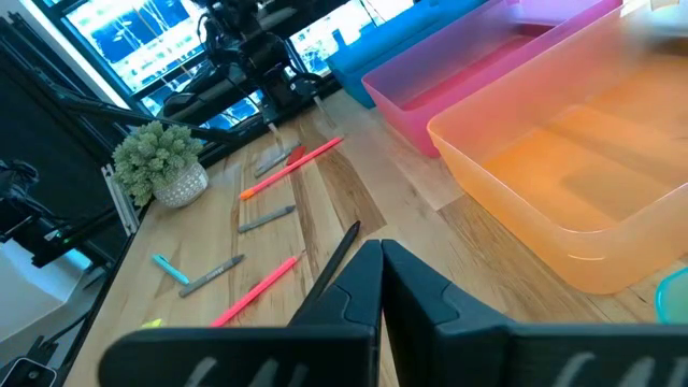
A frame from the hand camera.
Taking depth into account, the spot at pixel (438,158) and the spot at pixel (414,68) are 7.6 inches apart.
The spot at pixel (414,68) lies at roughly 20.3 inches from the camera.
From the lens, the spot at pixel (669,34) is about 13.0 inches away.
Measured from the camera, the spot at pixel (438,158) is 15.4 inches away.
